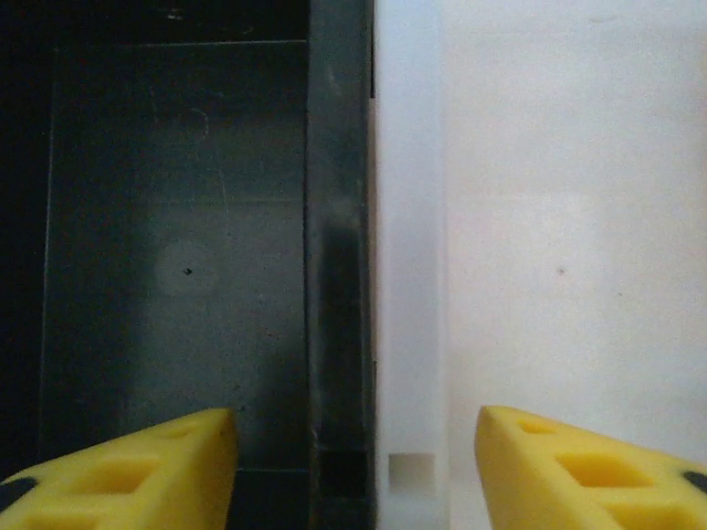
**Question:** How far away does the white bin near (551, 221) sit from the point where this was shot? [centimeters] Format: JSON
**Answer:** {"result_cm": 13.7}

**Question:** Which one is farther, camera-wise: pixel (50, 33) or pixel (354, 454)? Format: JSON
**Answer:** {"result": "pixel (50, 33)"}

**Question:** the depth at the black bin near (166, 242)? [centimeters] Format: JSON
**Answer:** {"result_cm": 14.3}

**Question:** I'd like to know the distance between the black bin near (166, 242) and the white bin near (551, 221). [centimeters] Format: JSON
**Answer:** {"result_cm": 12.5}

